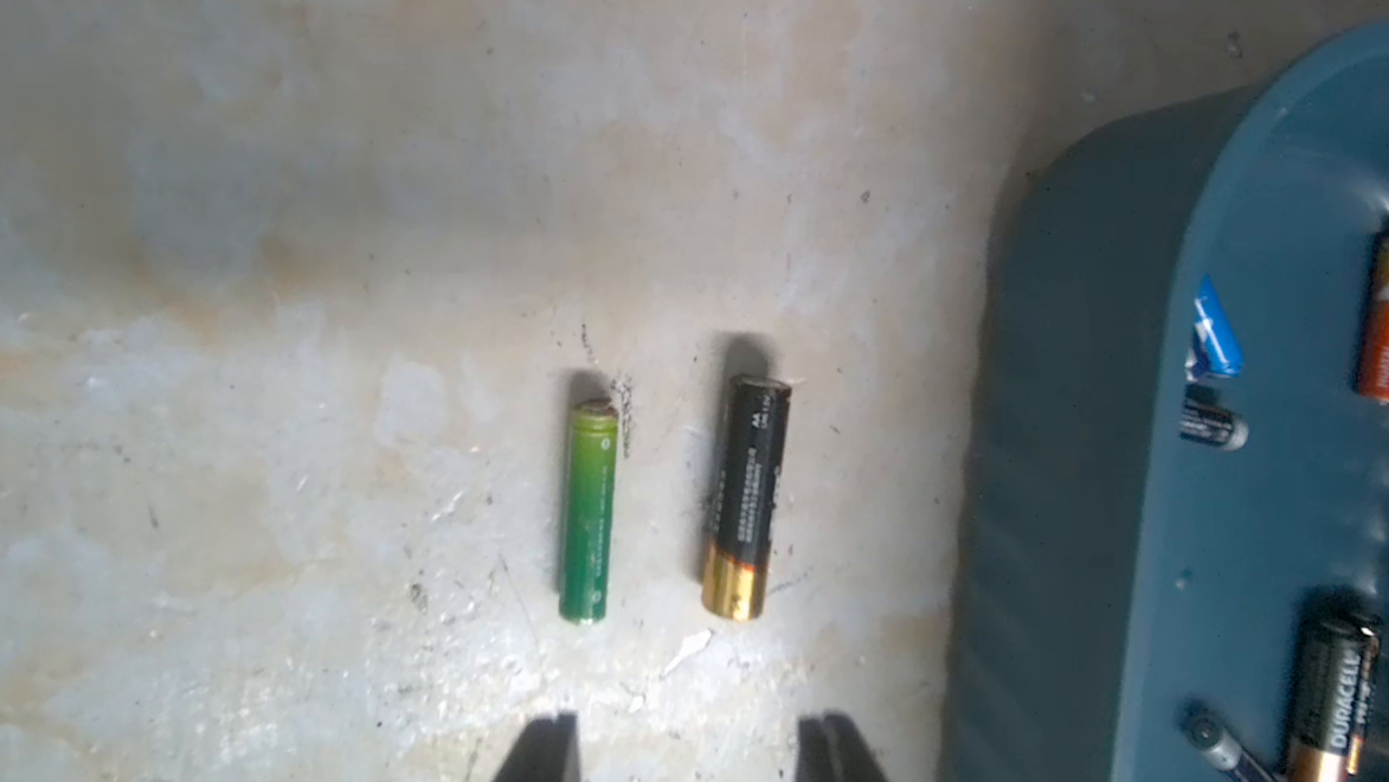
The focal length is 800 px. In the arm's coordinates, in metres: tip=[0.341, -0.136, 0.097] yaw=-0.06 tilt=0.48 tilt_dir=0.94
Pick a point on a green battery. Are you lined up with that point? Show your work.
Green battery: at (590, 481)
Spot straight below the gripper: (609, 536)
Error right in the picture ≈ -0.005 m
Error up in the picture ≈ 0.012 m
Picture right, in the arm's axes = (cos(yaw), sin(yaw)) = (cos(-0.06), sin(-0.06)) = (0.998, -0.060)
Picture up, in the arm's axes = (-sin(yaw), cos(yaw)) = (0.060, 0.998)
Move = error right × picture right + error up × picture up = -0.005 × (0.998, -0.060) + 0.012 × (0.060, 0.998) = (-0.004, 0.012) m
Target = tip + move = (0.341, -0.136) + (-0.004, 0.012) = (0.337, -0.124) m
Distance to move = √((-0.004)² + 0.012²) = 0.013 m
Lined up (within 0.02 m)? 0.013 < 0.02, so yes
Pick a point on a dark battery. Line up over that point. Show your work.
Dark battery: at (756, 416)
Spot straight below the gripper: (609, 536)
Error right in the picture ≈ 0.030 m
Error up in the picture ≈ 0.023 m
Picture right, in the arm's axes = (cos(yaw), sin(yaw)) = (cos(-0.06), sin(-0.06)) = (0.998, -0.060)
Picture up, in the arm's axes = (-sin(yaw), cos(yaw)) = (0.060, 0.998)
Move = error right × picture right + error up × picture up = 0.030 × (0.998, -0.060) + 0.023 × (0.060, 0.998) = (0.031, 0.021) m
Target = tip + move = (0.341, -0.136) + (0.031, 0.021) = (0.372, -0.115) m
Distance to move = √(0.031² + 0.021²) = 0.037 m
Lined up to begin with (within 0.02 m)? 0.037 ≥ 0.02, so no
